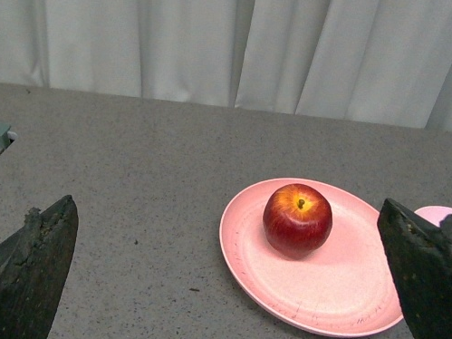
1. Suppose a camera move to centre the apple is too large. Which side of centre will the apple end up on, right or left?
left
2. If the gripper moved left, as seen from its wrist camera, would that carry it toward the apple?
no
